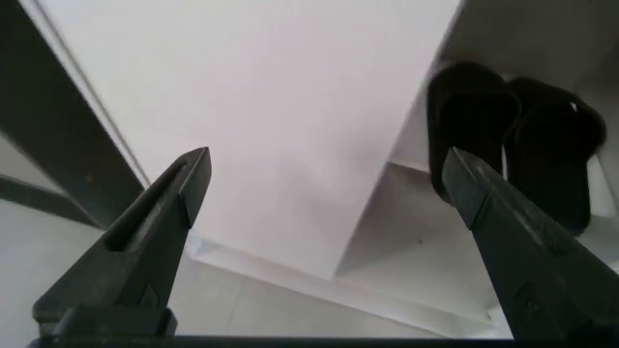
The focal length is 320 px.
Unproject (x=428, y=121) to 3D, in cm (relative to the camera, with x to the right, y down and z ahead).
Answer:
(13.9, -6.0, 36.8)

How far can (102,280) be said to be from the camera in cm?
6.6

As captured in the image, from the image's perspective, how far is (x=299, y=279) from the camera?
0.60 m

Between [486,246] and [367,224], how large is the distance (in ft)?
1.50

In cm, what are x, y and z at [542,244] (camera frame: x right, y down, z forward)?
(5.8, 1.8, 7.8)

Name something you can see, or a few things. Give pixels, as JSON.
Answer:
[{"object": "black slippers", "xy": [512, 126]}]

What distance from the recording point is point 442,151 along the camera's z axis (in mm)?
345

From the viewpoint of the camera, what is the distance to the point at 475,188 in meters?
0.11

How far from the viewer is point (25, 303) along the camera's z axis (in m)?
0.57

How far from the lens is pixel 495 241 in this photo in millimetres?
96

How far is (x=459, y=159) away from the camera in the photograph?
117 millimetres

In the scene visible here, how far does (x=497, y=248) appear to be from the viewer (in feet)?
0.31
